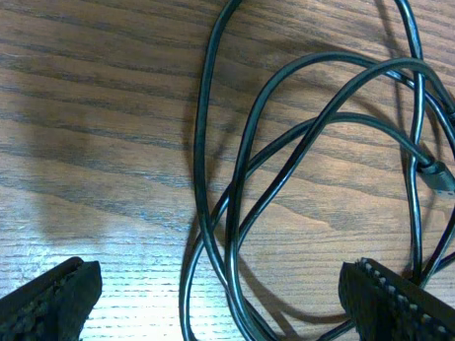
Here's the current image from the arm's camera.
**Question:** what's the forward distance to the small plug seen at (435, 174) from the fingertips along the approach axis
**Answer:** 8.4 cm.

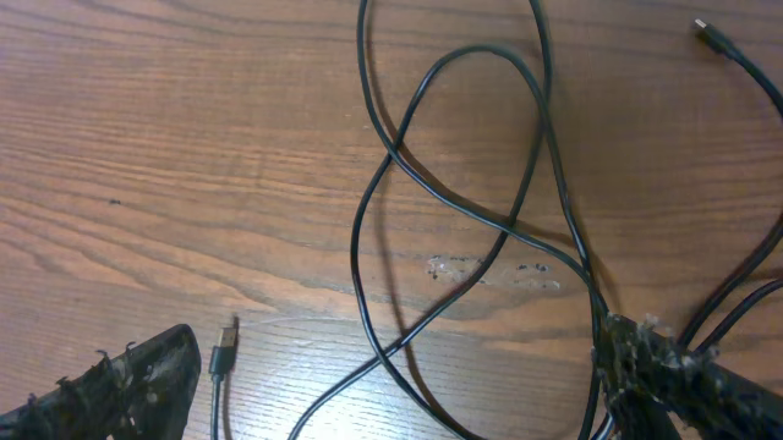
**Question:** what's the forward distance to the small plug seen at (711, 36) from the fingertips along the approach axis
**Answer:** 19.4 cm.

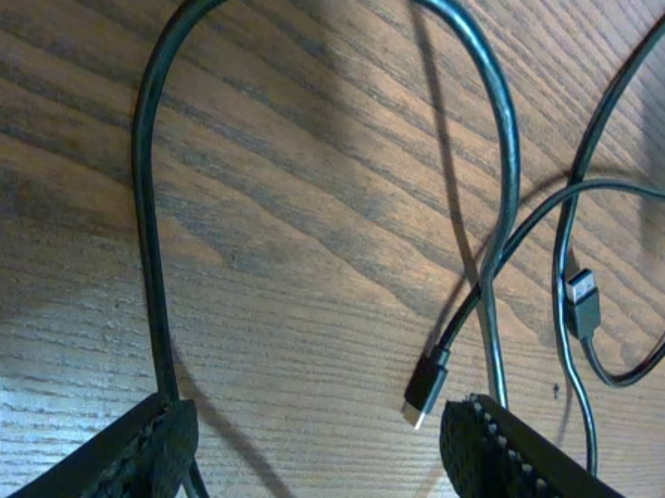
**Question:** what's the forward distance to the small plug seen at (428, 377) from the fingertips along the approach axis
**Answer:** 7.7 cm.

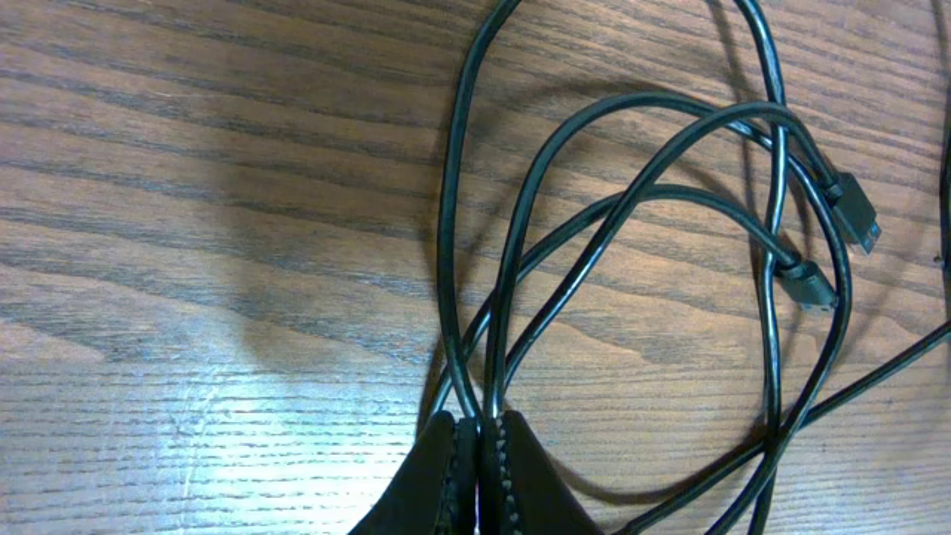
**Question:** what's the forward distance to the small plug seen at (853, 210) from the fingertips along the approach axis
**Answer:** 9.6 cm.

